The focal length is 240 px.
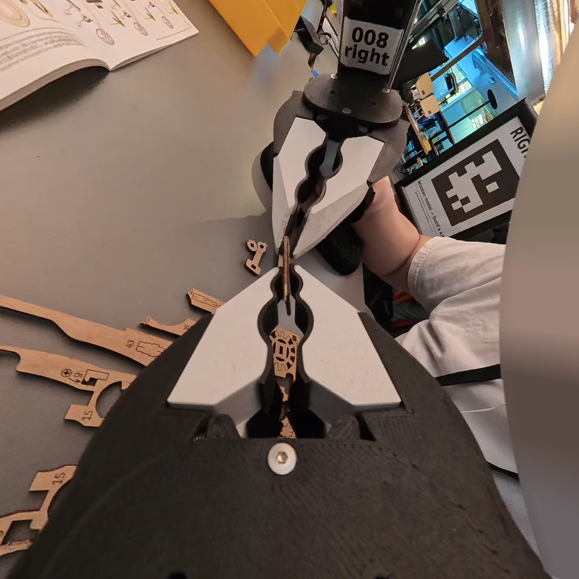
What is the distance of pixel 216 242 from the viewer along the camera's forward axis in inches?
7.09

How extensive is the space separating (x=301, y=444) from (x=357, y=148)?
0.170 m

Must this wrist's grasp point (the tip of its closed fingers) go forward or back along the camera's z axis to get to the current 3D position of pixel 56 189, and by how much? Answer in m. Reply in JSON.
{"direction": "back", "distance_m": 0.034}

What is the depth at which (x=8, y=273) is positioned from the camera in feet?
0.320

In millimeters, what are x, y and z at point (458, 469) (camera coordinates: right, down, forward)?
(36, 38, 52)

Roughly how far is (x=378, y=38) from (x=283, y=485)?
0.240 meters

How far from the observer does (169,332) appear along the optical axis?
0.435 feet

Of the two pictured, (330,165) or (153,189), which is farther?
(330,165)

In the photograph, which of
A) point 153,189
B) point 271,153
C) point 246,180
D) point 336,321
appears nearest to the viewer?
point 336,321

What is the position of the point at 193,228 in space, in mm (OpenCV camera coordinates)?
(-67, -42, 169)

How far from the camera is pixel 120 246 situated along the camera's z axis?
5.17 inches

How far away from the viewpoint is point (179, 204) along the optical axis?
168 mm

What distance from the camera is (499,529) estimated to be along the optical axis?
0.044 m

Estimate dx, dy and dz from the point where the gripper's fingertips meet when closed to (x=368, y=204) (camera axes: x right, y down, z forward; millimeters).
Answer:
(55, -44, 13)

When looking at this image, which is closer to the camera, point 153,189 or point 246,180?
point 153,189

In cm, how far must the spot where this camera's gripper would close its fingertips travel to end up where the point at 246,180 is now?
12.7

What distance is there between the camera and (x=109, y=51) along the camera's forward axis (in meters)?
0.162

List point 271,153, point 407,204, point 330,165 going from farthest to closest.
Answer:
point 407,204 > point 271,153 > point 330,165

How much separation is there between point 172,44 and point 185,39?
2.9 centimetres

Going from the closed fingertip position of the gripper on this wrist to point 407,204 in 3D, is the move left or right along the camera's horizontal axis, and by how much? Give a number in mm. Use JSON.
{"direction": "right", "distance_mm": 348}

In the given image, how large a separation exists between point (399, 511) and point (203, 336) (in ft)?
0.227

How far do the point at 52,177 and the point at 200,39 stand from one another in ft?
0.806

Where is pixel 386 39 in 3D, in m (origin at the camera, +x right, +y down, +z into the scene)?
(0.064, -0.164, 0.160)

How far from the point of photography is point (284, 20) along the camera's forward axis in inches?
11.64

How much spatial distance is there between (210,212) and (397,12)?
0.169 m

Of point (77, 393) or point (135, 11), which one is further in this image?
point (135, 11)

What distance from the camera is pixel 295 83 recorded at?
1.383 ft
